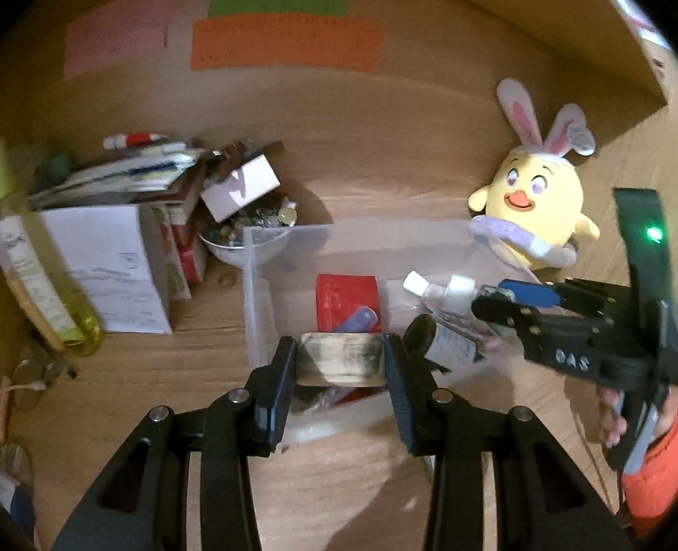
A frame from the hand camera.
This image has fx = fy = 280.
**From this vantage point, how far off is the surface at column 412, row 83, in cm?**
26.6 cm

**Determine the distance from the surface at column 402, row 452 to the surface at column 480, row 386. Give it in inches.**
3.8 in

